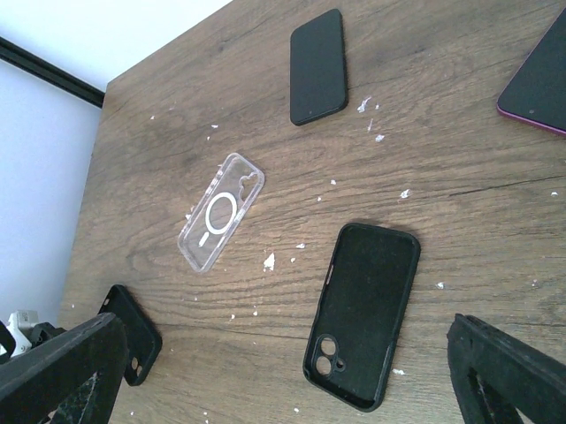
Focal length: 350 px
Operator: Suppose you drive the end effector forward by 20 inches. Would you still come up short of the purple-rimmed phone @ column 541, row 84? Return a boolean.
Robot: False
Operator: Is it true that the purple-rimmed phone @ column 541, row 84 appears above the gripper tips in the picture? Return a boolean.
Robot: True
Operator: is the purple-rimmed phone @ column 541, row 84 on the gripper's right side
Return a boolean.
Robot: True
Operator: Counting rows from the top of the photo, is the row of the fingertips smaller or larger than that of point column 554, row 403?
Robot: Smaller
